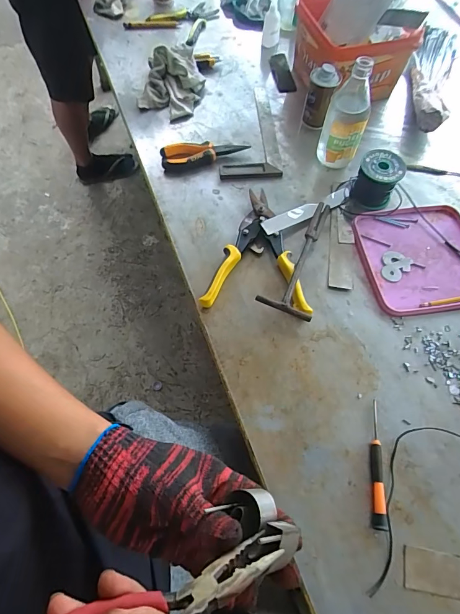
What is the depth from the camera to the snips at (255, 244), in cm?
57.3
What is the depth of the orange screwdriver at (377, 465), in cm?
44.2
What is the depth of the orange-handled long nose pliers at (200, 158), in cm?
66.8
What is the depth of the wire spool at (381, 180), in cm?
61.2
